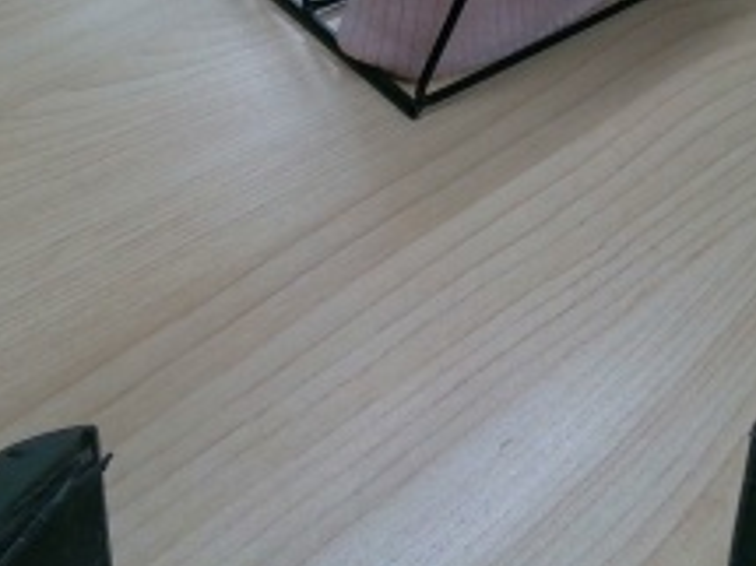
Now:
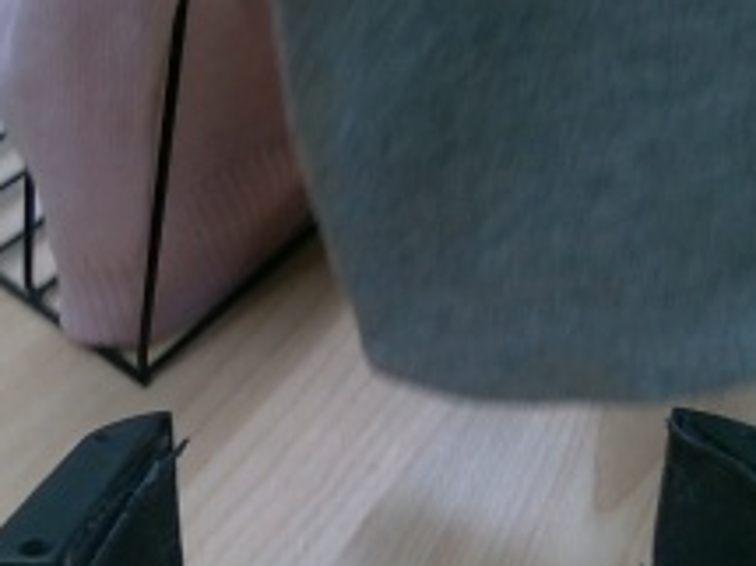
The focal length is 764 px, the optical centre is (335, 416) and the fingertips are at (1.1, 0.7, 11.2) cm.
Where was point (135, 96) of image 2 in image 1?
out of view
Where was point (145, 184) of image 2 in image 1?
out of view
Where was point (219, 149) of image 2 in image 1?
out of view
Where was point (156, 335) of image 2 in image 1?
[443, 70]
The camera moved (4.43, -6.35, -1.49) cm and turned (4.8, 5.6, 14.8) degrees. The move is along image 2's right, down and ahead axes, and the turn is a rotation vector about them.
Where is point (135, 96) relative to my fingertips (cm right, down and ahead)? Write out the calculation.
Same point in image 1: out of view, so can't triangulate
Depth by eye ≈ 19.9 cm
Right of the camera = (x - centre x) · depth / focal length = (135 - 335) · 19.9 / 764 = -5.2 cm
Down from the camera = (y - centre y) · depth / focal length = (96 - 416) · 19.9 / 764 = -8.3 cm
From the fingertips = (right, down, depth) - fingertips = (-5.2, -8.3, 19.9) - (1.1, 0.7, 11.2) = (-6.3, -9.0, 8.7) cm
Between the fingers? no
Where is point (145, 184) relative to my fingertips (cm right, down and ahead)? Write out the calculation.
Same point in image 1: out of view, so can't triangulate
Depth by eye ≈ 21.9 cm
Right of the camera = (x - centre x) · depth / focal length = (145 - 335) · 21.9 / 764 = -5.4 cm
Down from the camera = (y - centre y) · depth / focal length = (184 - 416) · 21.9 / 764 = -6.7 cm
From the fingertips = (right, down, depth) - fingertips = (-5.4, -6.7, 21.9) - (1.1, 0.7, 11.2) = (-6.5, -7.4, 10.7) cm
Between the fingers? no
